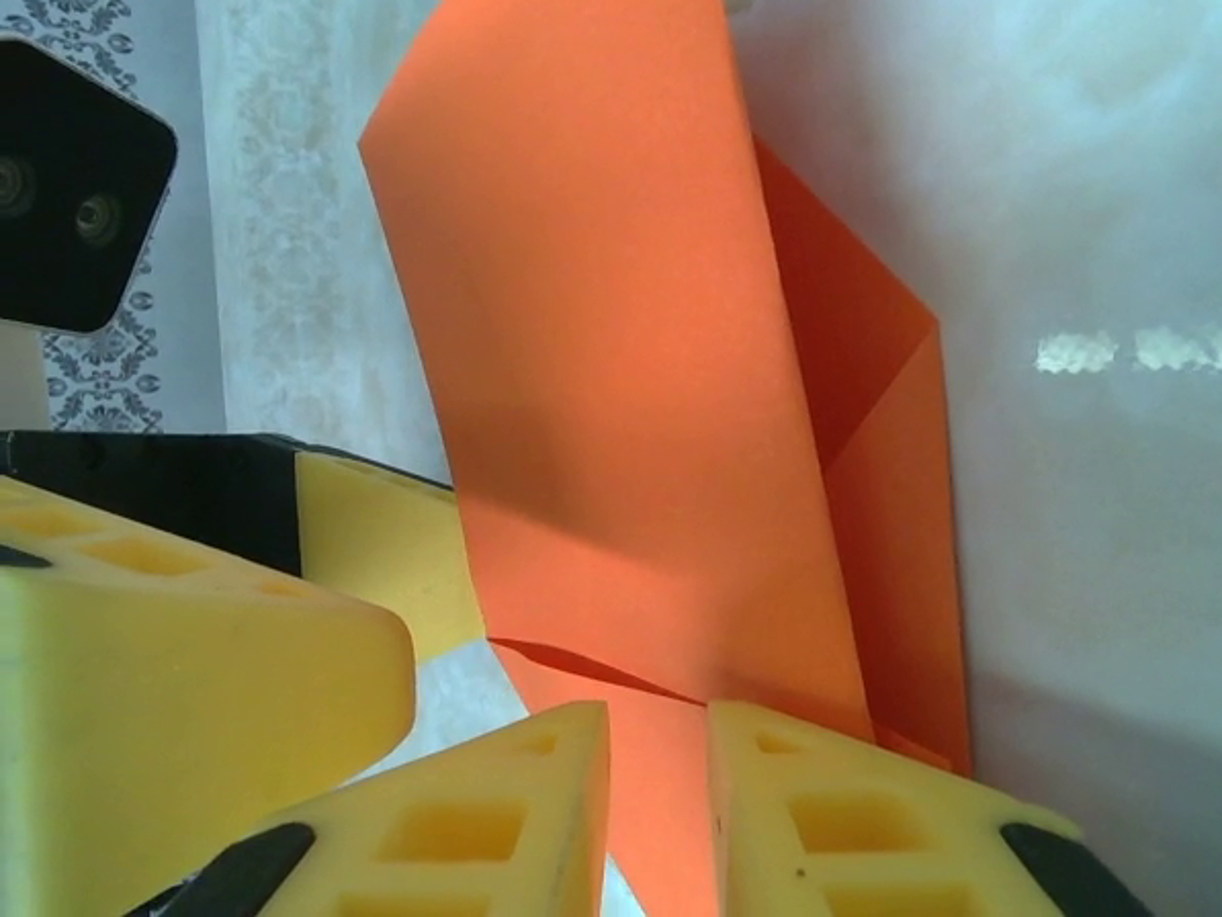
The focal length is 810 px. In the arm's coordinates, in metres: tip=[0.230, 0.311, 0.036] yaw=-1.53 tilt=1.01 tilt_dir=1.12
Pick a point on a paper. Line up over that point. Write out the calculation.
Paper: at (615, 385)
Where the gripper would land: (661, 738)
Offset right in the picture: about -0.013 m
Offset up in the picture: about 0.041 m
Picture right, in the arm's axes = (cos(yaw), sin(yaw)) = (cos(-1.53), sin(-1.53)) = (0.041, -0.999)
Picture up, in the arm's axes = (-sin(yaw), cos(yaw)) = (0.999, 0.041)
Move = offset right * picture right + offset up * picture up = -0.013 * (0.041, -0.999) + 0.041 * (0.999, 0.041) = (0.040, 0.015) m
New position = tip + move = (0.230, 0.311) + (0.040, 0.015) = (0.270, 0.326) m
Length of the move = sqrt(0.040^2 + 0.015^2) = 0.043 m
Lined up to begin with (within 0.02 m)? 0.043 >= 0.02, so no
